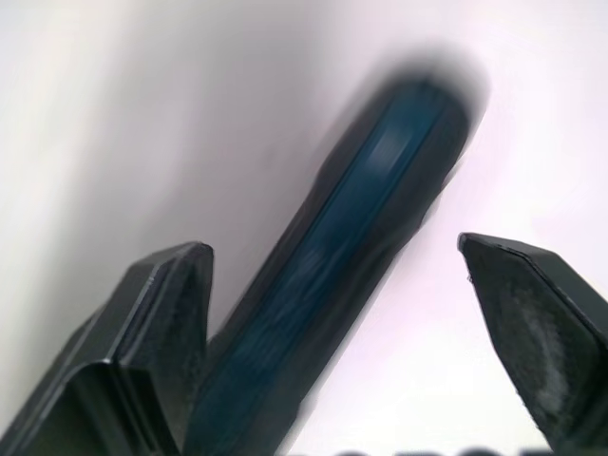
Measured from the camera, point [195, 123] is 13 cm away.
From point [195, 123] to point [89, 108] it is 4 cm.
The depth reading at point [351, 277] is 11 cm.
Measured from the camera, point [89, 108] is 13 cm away.
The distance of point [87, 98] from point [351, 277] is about 11 cm.
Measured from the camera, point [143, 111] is 13 cm away.
